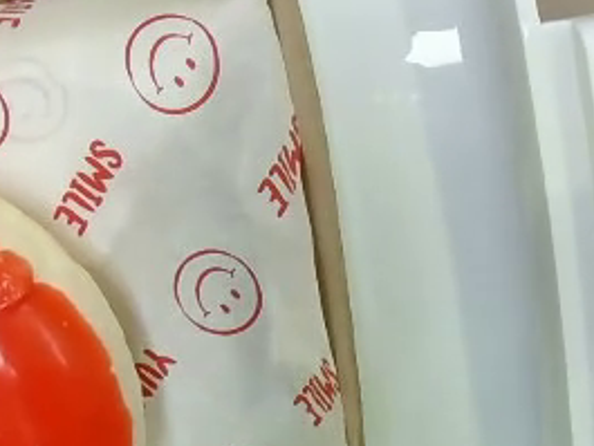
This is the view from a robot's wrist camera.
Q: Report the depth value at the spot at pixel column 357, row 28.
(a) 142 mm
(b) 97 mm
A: a
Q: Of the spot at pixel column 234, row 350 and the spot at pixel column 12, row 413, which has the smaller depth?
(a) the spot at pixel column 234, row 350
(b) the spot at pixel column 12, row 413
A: b
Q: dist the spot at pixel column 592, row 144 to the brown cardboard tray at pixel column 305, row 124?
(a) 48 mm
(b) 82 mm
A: a
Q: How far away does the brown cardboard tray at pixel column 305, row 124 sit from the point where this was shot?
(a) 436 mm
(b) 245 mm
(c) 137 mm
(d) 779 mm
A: c
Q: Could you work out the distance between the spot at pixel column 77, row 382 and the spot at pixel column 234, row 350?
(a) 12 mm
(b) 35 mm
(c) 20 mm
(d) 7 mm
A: b
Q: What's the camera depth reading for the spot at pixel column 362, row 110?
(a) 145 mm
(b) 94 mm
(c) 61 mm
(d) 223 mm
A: a
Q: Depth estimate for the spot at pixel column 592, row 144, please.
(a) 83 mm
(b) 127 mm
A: b
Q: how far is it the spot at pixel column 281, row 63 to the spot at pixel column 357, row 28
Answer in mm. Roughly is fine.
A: 15 mm
